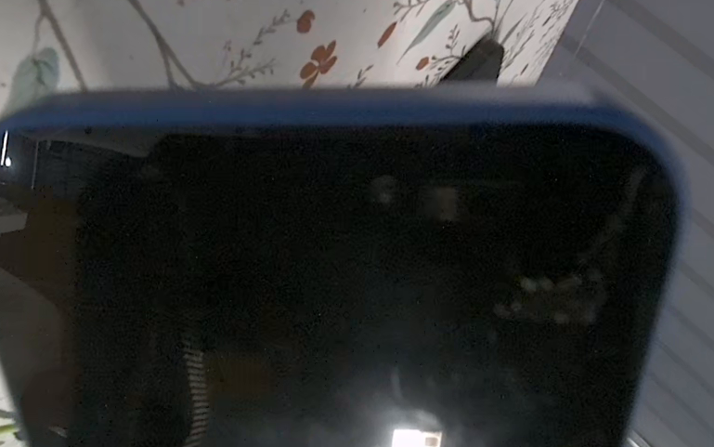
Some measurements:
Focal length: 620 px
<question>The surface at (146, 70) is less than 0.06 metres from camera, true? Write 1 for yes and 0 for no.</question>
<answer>0</answer>
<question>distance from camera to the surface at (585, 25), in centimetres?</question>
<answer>The camera is 48.4 centimetres from the surface at (585, 25).</answer>
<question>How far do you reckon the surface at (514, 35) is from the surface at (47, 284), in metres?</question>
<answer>About 0.332 metres, straight-line.</answer>
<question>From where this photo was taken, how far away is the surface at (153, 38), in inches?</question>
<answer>Roughly 5.3 inches from the viewpoint.</answer>
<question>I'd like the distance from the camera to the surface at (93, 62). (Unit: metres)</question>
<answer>Roughly 0.125 metres from the viewpoint.</answer>
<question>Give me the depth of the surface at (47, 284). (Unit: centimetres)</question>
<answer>I'd estimate 6.2 centimetres.</answer>
